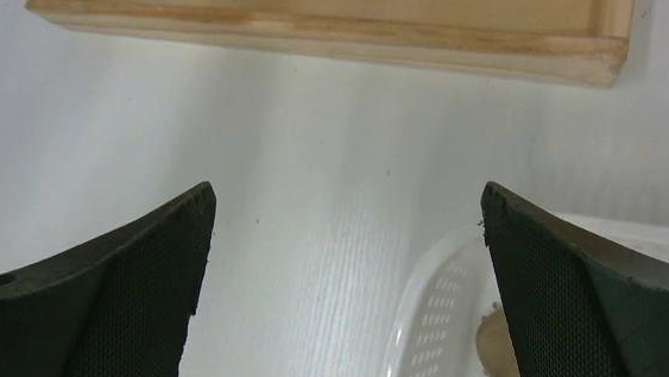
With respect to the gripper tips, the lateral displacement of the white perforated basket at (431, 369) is 2 inches to the right.
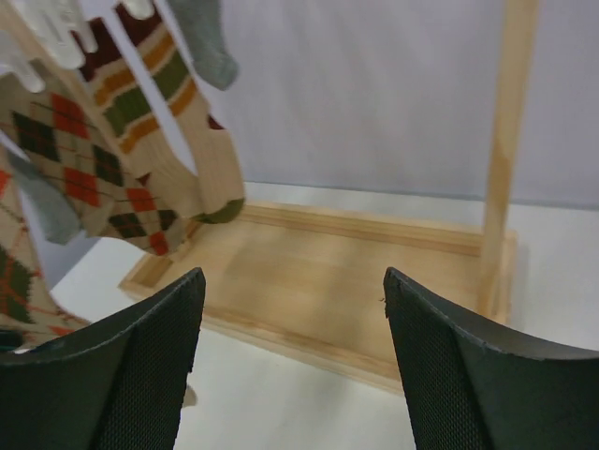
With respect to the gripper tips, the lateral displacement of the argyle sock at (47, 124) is 9 inches to the left.
